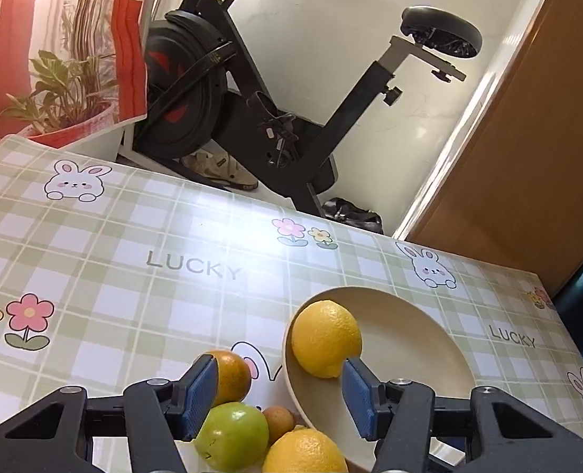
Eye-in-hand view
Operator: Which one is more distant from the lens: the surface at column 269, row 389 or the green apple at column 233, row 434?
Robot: the surface at column 269, row 389
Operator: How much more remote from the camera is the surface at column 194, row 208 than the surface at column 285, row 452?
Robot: around 224 millimeters
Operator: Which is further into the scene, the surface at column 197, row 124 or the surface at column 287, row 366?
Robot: the surface at column 197, row 124
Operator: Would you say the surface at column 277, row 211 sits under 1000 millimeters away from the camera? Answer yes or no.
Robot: yes
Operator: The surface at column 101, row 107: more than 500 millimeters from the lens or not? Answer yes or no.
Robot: yes
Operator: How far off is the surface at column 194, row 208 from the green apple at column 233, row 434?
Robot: around 274 millimeters
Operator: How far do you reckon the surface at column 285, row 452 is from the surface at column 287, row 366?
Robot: around 78 millimeters
